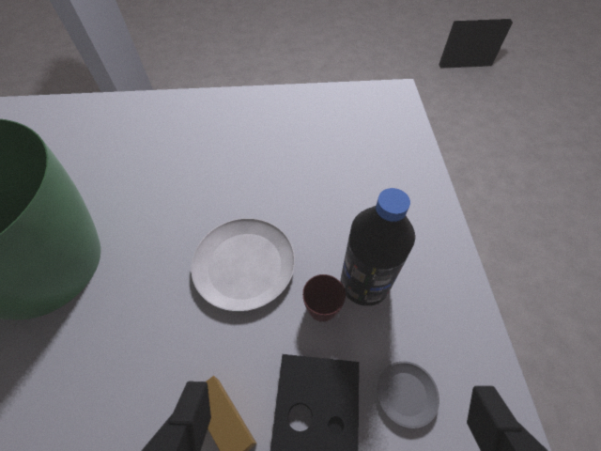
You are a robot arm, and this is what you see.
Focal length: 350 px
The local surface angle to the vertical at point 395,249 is 30 degrees.
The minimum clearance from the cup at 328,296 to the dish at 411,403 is 0.084 meters.
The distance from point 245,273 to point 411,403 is 0.263 meters.
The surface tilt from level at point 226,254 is 0 degrees.
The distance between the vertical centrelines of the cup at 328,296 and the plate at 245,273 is 0.126 meters.
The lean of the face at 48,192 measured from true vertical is 1 degree.
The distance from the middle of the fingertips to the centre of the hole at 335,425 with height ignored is 0.024 meters.
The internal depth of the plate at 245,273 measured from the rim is 0.013 meters.
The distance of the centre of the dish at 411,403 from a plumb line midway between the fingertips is 0.115 meters.
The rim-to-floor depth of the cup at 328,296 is 0.043 meters.
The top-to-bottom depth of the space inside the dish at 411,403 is 0.008 meters.
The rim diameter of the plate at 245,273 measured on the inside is 0.142 meters.
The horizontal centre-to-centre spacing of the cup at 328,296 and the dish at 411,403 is 0.141 meters.
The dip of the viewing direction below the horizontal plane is 57 degrees.
